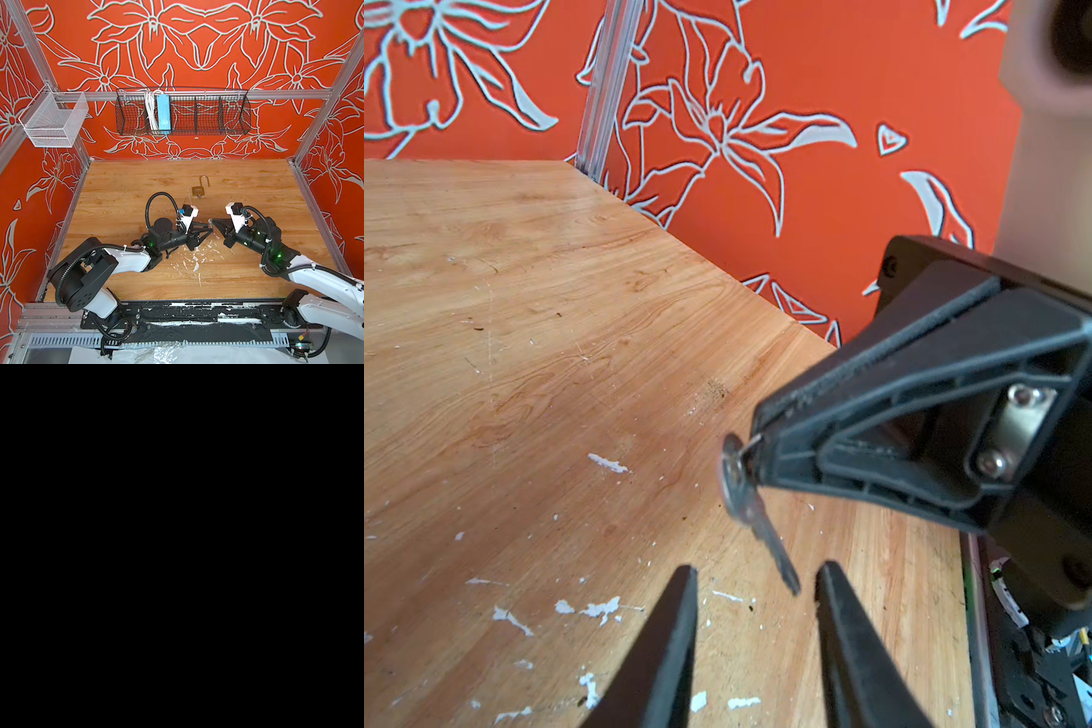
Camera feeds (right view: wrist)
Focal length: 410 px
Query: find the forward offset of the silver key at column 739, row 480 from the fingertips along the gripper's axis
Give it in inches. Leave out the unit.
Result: 0.2
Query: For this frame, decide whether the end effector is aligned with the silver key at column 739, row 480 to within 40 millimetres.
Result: Yes
